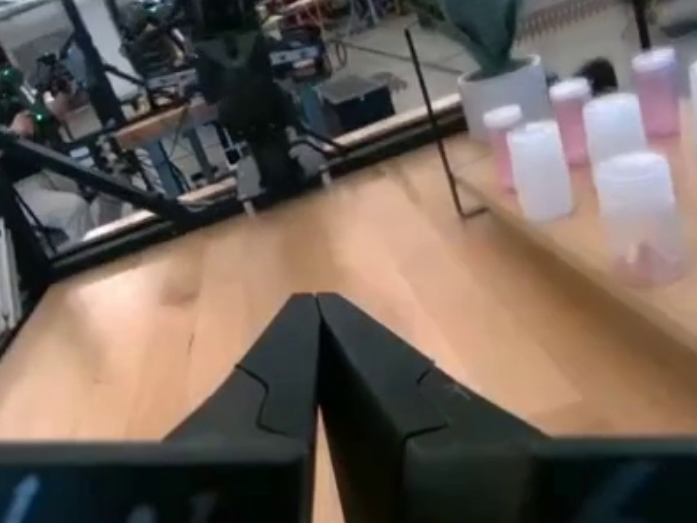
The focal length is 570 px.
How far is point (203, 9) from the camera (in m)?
0.60
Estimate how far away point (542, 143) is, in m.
0.37
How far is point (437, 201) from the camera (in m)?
0.58
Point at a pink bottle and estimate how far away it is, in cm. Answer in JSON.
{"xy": [653, 64], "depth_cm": 41.1}
